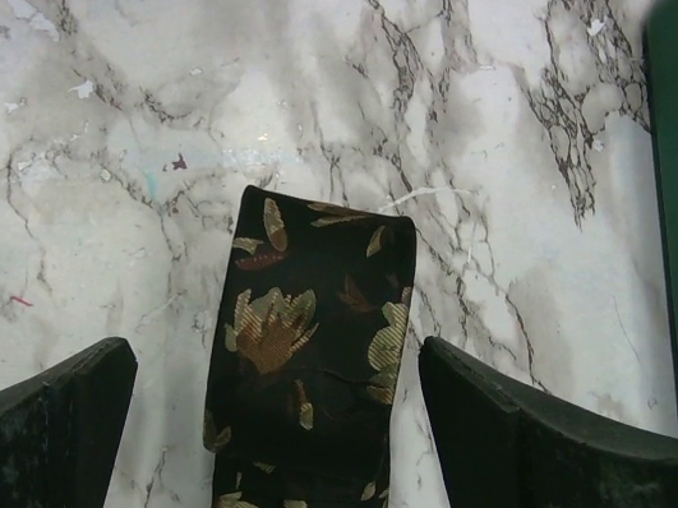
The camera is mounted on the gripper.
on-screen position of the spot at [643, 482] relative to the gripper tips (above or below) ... below
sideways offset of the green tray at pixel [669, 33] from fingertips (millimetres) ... right by 166
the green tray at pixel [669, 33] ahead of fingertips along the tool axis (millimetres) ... 134
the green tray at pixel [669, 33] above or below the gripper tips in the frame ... above
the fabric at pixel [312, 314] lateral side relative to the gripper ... right
